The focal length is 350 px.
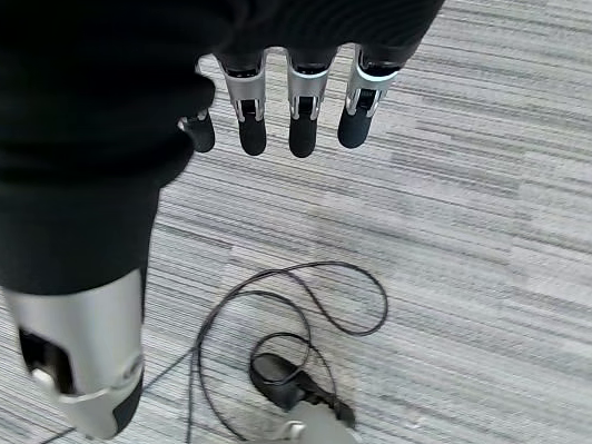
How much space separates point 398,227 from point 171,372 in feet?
1.564

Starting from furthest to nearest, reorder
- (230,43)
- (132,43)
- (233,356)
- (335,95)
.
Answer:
(335,95)
(233,356)
(230,43)
(132,43)

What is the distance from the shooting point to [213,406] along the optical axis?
1.924ft

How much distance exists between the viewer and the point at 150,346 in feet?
2.027

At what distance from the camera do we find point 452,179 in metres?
0.644

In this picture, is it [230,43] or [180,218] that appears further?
[180,218]

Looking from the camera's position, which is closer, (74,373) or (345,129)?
(74,373)

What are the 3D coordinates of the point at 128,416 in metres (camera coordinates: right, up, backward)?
(-0.042, -0.048, -0.084)

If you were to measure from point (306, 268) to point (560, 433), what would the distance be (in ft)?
1.503

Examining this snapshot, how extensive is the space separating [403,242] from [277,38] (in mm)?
577

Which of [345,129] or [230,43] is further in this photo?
[345,129]

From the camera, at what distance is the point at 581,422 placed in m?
0.553

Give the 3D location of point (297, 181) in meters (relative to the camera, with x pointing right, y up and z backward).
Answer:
(0.003, 0.076, -0.665)

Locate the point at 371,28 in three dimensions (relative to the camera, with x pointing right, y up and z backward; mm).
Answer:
(18, 48, -90)

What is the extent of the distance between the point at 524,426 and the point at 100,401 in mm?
680

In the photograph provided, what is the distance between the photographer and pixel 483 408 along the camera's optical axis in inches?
22.12

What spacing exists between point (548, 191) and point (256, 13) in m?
0.706

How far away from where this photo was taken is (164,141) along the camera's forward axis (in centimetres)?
6.6

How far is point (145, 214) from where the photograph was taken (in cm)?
6.9

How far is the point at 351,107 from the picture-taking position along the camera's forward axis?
0.163 meters

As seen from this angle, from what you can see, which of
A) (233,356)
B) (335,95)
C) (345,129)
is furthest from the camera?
(335,95)

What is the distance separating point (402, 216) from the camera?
636mm

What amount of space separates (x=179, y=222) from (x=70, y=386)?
2.046ft
